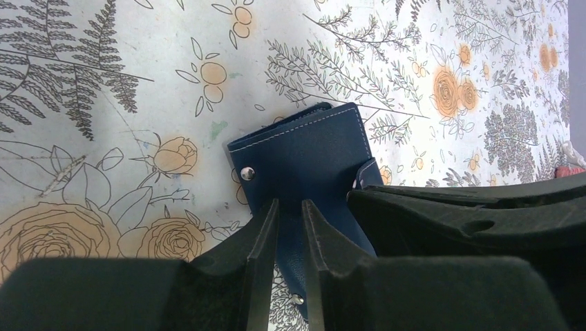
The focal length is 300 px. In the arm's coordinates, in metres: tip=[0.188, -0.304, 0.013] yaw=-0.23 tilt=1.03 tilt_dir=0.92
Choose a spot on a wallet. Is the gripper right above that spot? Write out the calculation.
Wallet: at (302, 160)
Going straight down, the gripper lands at: (290, 205)
Error right in the picture ≈ 0.007 m
Error up in the picture ≈ 0.023 m
Picture right, in the arm's axes = (cos(yaw), sin(yaw)) = (cos(-0.23), sin(-0.23)) = (0.974, -0.228)
Picture up, in the arm's axes = (-sin(yaw), cos(yaw)) = (0.228, 0.974)
Move = error right × picture right + error up × picture up = 0.007 × (0.974, -0.228) + 0.023 × (0.228, 0.974) = (0.012, 0.021) m
Goal = tip + move = (0.188, -0.304) + (0.012, 0.021) = (0.200, -0.283) m
Distance to move = √(0.012² + 0.021²) = 0.024 m
Lined up (within 0.02 m)? 0.024 ≥ 0.02, so no
